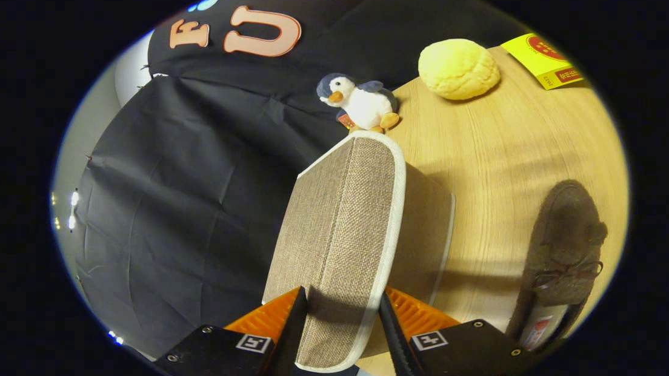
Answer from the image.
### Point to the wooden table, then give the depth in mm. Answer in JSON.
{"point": [494, 151], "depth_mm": 220}

